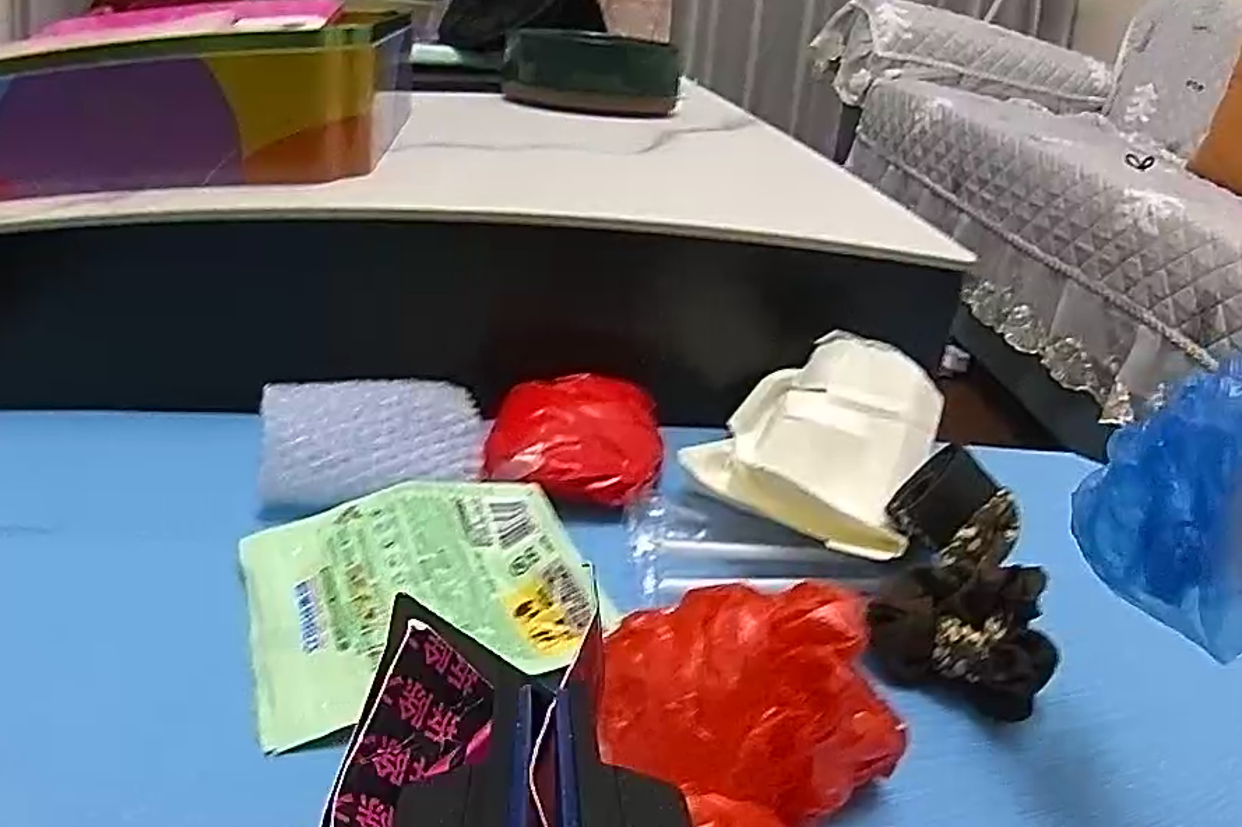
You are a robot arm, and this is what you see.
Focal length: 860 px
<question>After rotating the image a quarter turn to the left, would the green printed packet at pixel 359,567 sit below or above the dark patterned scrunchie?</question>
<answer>below</answer>
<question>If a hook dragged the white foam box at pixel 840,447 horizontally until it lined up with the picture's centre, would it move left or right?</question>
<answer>left</answer>
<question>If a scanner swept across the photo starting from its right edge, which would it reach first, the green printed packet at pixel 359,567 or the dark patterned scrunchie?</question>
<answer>the dark patterned scrunchie</answer>
